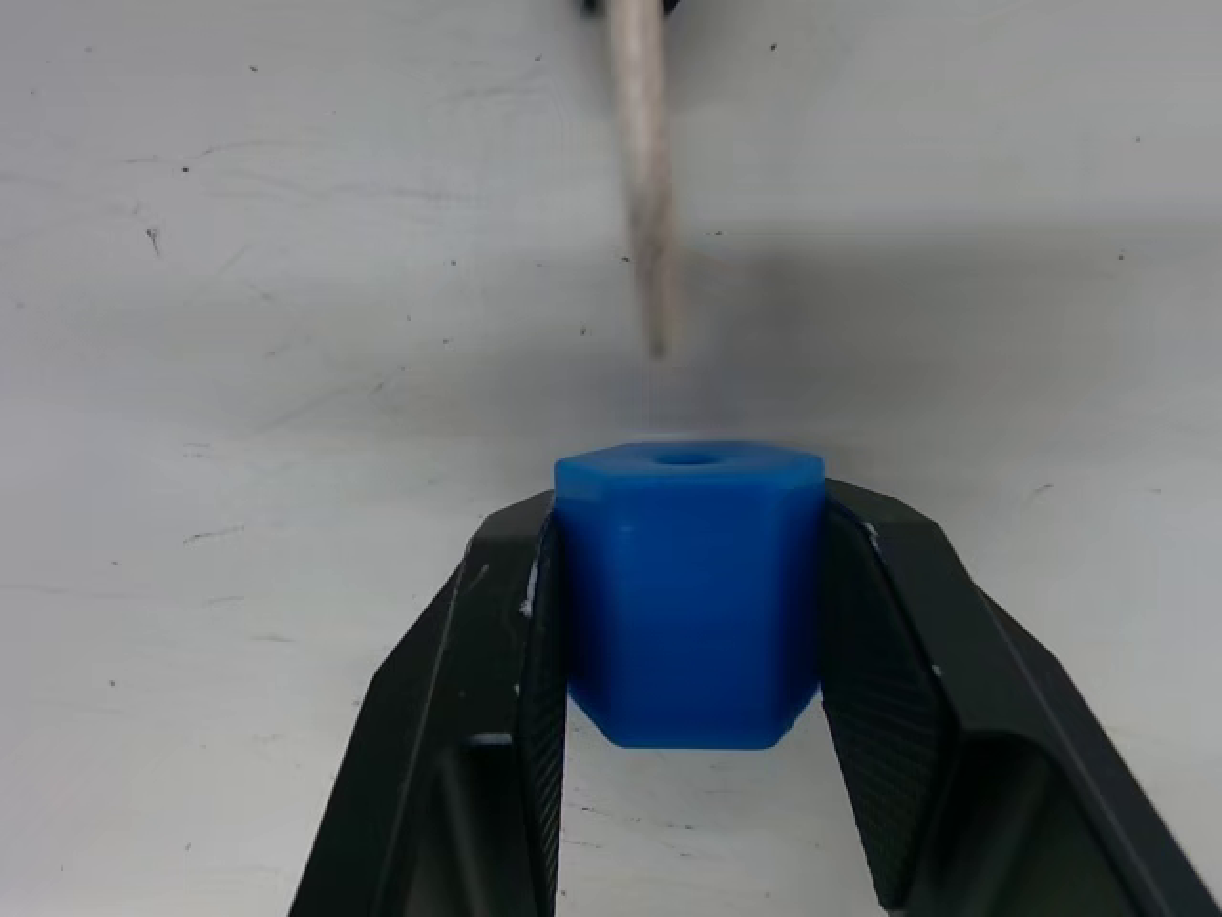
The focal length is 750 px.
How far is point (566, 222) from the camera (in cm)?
10.1
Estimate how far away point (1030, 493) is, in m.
0.101
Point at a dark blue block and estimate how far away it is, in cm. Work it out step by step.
Location: (690, 539)
Edges: (569, 596), (814, 596)
Size in the image = 814 - 569 = 245 px
Physical size ~ 2.7 cm
Depth = focal length * physical size / size in the image = 750 * 2.7 / 245 = 8.3 cm
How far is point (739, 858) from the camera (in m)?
0.094
